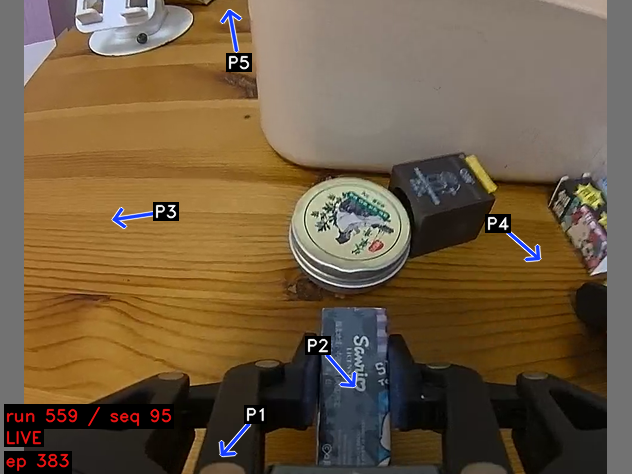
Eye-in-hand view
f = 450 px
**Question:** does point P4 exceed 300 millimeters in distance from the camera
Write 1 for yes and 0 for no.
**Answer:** 0

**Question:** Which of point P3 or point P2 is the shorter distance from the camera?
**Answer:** Point P2

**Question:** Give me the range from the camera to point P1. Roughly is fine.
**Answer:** 66 millimeters

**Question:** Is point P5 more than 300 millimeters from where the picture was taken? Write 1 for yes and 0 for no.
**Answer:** 1

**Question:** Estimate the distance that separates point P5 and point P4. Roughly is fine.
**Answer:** 331 millimeters

